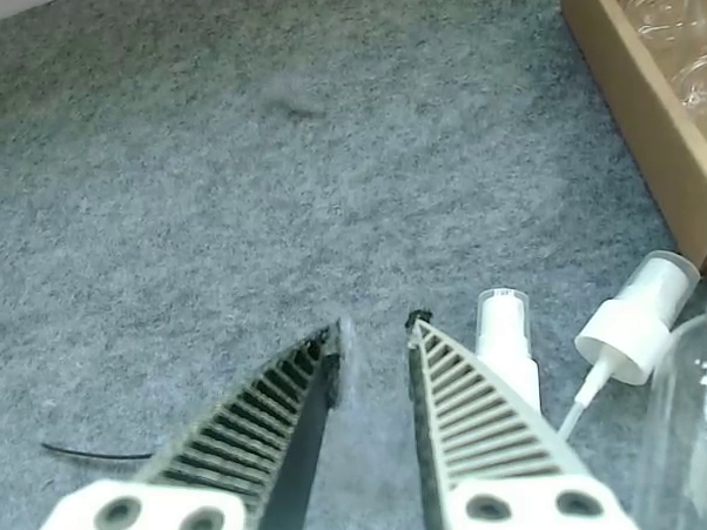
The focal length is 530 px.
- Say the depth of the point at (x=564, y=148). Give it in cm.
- about 21.9 cm
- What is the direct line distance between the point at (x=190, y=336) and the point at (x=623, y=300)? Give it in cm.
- about 17.0 cm
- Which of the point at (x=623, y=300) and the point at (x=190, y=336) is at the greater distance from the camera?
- the point at (x=190, y=336)
